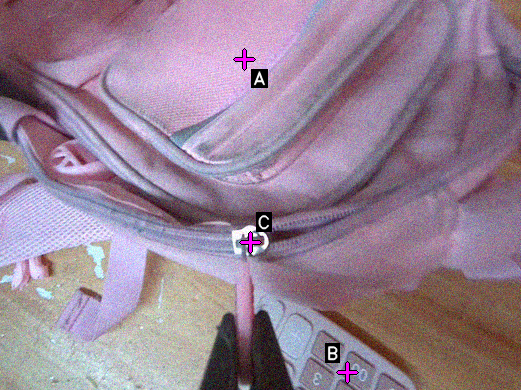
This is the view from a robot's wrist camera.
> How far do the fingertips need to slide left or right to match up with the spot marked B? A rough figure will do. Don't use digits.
seven centimetres right
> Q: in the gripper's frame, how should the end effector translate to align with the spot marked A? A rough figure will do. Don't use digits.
zero centimetres right, six centimetres up
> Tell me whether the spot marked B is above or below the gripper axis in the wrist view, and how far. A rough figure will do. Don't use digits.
eleven centimetres down
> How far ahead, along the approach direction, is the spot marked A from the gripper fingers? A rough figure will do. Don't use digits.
eleven centimetres
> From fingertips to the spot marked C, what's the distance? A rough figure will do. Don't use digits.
three centimetres
